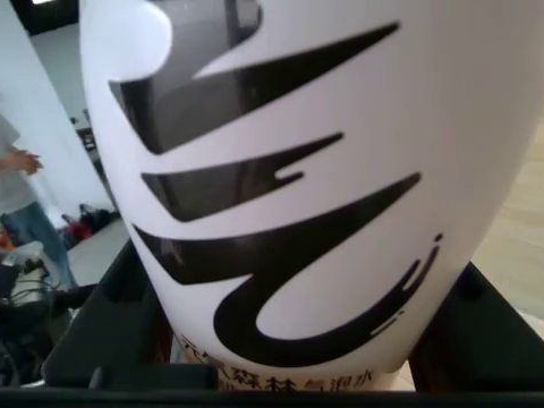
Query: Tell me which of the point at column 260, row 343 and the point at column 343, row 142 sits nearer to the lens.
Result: The point at column 343, row 142.
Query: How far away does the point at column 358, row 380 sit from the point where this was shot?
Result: About 0.079 m.
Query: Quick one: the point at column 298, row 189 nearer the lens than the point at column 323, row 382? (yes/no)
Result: Yes.
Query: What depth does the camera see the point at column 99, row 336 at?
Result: About 0.070 m.
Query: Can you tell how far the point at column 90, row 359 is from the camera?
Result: About 0.065 m.
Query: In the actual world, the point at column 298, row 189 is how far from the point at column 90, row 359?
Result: About 0.049 m.
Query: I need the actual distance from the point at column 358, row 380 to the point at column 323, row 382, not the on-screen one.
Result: About 0.008 m.
